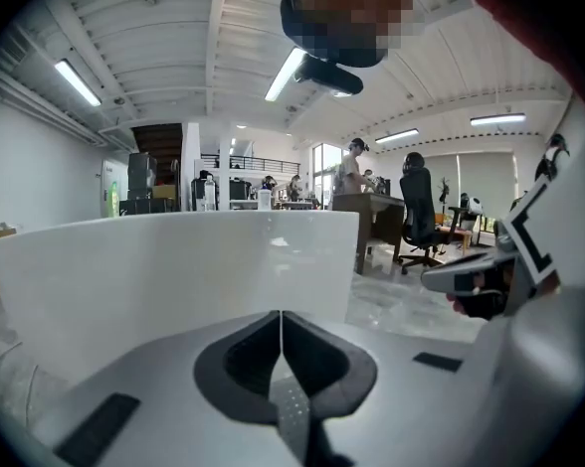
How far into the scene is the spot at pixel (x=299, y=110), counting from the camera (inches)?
108.2in
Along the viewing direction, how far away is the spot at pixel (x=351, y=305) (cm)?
85.3cm
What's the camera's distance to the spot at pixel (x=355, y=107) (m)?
2.579m
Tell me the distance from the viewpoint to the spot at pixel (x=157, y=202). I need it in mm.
2078mm
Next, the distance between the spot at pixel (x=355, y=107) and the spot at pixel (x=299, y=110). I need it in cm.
120.0cm
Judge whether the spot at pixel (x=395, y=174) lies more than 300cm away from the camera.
yes
